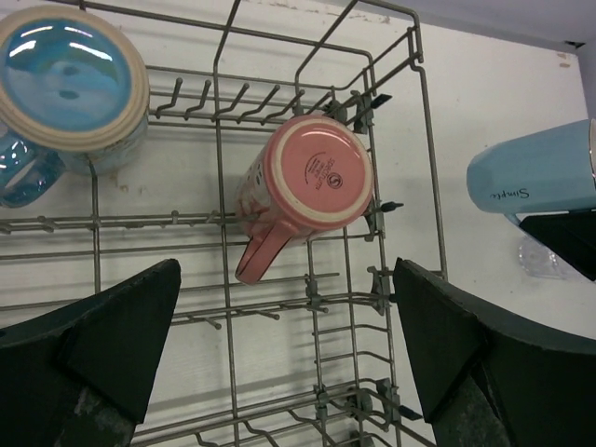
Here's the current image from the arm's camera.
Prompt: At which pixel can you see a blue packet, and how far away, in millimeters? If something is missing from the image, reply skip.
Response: skip

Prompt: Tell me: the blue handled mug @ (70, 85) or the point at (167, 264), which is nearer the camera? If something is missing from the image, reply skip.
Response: the point at (167, 264)

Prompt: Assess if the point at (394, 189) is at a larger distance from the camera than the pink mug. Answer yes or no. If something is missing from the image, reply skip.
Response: yes

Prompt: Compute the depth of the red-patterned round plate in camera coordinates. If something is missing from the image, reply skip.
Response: skip

